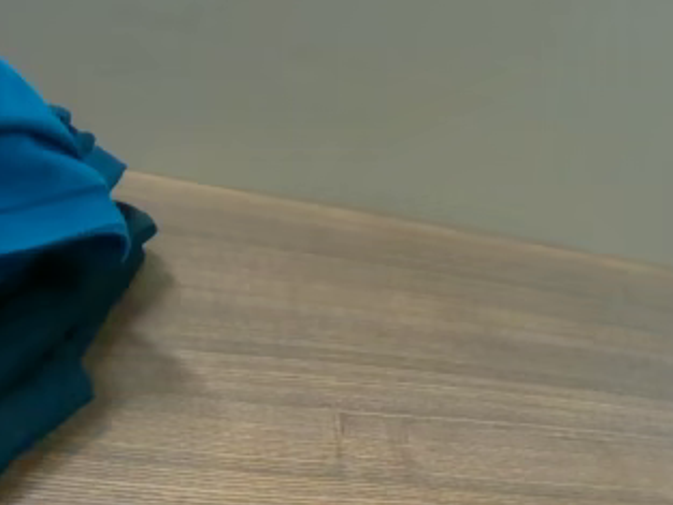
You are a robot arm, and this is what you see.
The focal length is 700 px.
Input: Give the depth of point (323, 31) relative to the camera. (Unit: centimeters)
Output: 55.9 cm
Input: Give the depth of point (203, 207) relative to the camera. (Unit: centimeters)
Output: 57.6 cm
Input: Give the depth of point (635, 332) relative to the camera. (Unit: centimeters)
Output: 55.0 cm
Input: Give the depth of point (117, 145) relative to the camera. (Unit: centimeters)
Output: 59.8 cm
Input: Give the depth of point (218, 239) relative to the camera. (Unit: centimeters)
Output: 53.3 cm
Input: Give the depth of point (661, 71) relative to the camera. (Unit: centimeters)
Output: 58.7 cm
